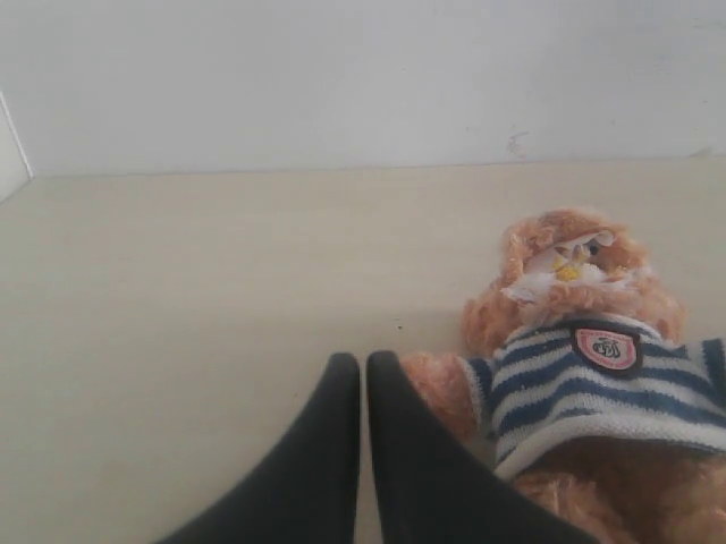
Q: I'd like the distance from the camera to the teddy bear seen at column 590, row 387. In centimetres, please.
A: 25.1 centimetres
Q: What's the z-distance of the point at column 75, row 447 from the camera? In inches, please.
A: 13.7 inches
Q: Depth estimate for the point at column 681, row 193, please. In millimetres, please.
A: 587 millimetres
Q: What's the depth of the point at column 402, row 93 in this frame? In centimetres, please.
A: 63.4 centimetres
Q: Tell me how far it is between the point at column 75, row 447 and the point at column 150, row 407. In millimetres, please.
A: 47 millimetres
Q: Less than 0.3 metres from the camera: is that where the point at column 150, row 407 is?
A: no
